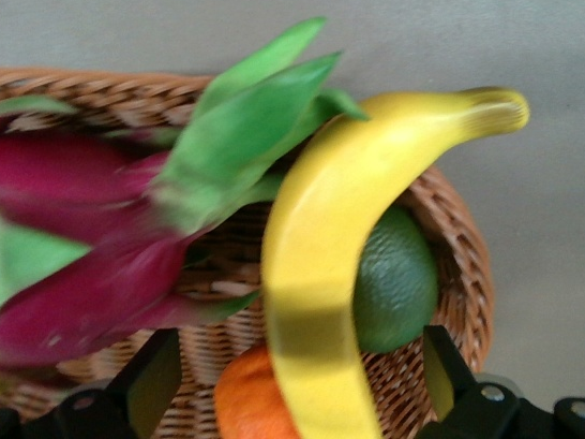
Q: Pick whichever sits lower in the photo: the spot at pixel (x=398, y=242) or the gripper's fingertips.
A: the gripper's fingertips
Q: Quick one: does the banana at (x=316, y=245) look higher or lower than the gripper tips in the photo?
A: higher
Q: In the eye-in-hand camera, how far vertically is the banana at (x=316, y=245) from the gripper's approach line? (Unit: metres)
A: up 0.039
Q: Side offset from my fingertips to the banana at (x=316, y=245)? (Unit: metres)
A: right 0.006
